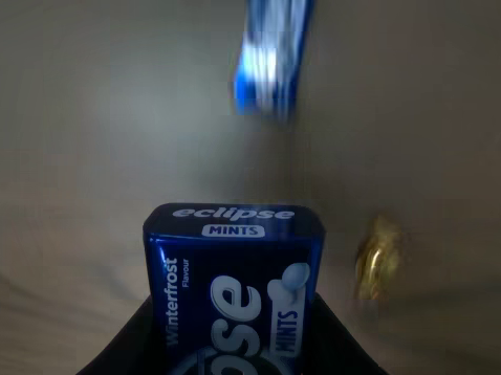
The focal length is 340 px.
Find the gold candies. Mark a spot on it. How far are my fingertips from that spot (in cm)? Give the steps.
Where the fingertips would meet: at (243, 295), depth ≈ 9.9 cm
Gold candies: at (377, 261), depth ≈ 23.9 cm
Ahead = object depth − fingertip depth = 23.9 − 9.9 = 14.0 cm
Right of the fingertips ≈ 9.4 cm
Down from the fingertips ≈ 2.0 cm
Distance = √(ahead² + right² + down²) = √(14.0² + 9.4² + 2.0²) = 17.0 cm
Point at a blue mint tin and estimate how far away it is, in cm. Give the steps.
Position in the image: (236, 274)
Opposite edges: (151, 289), (314, 289)
Apparent span = 314 − 151 = 163 px
Actual span ≈ 3.1 cm
Depth = focal length × actual span / apparent span = 340 × 3.1 / 163 = 6.5 cm
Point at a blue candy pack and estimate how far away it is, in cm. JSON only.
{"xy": [273, 54], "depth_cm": 22.1}
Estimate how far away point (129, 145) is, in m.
0.237
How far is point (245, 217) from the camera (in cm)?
7.1
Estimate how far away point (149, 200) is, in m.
0.242
